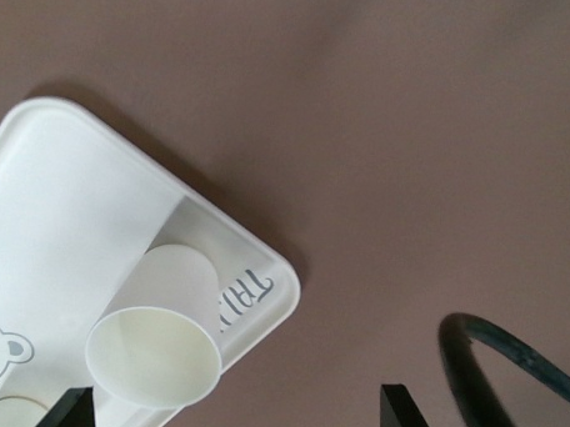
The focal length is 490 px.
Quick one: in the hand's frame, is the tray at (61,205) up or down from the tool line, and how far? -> 50mm up
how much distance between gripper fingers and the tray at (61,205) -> 204mm
